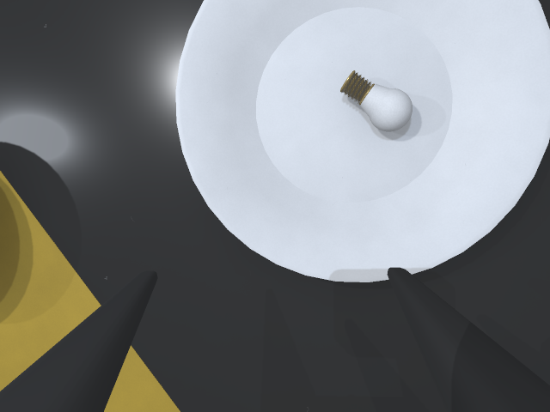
> How far does the camera sit from the bulb seen at column 379, row 102, in cm?
roughly 19 centimeters
> What's the camera depth reading for the plate seen at column 326, row 151, in cm?
roughly 22 centimeters
> How much distance separates the camera from the spot at pixel column 188, row 136, in cm?
roughly 21 centimeters
> Which of the two, the spot at pixel column 243, row 408 or the spot at pixel column 217, row 21, is further from the camera?
the spot at pixel column 243, row 408
> Depth estimate for the spot at pixel column 72, row 125, please. Report lengths in cm.
roughly 25 centimeters
> Say whether the spot at pixel column 414, row 161 sits closer to the lens than the spot at pixel column 108, row 409 does. Return a boolean.
true
> depth from camera for the spot at pixel column 332, row 95
Report lengths in cm.
roughly 22 centimeters
